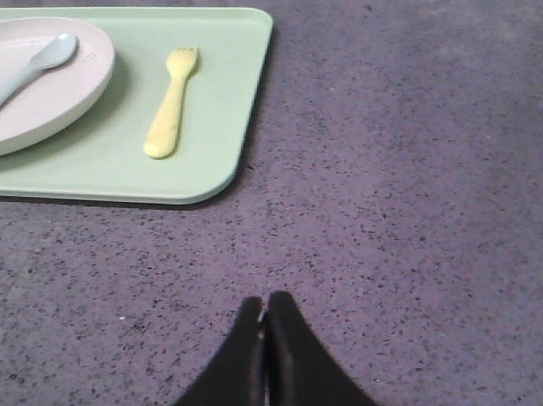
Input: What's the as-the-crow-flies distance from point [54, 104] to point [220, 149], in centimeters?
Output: 15.2 centimeters
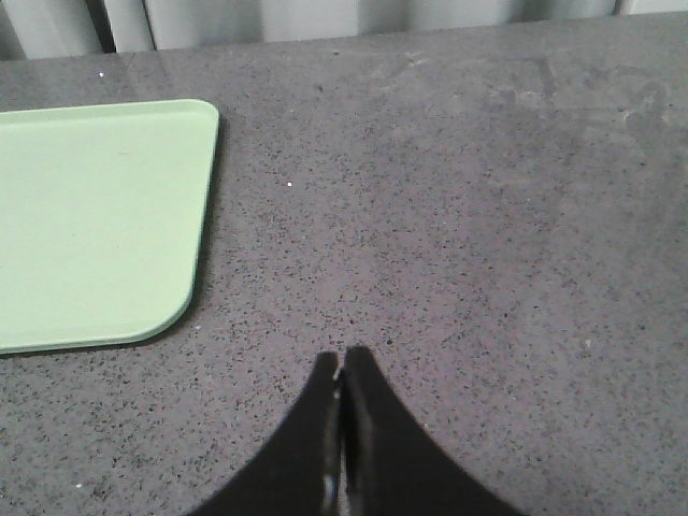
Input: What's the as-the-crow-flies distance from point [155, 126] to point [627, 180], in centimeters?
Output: 40.0 centimeters
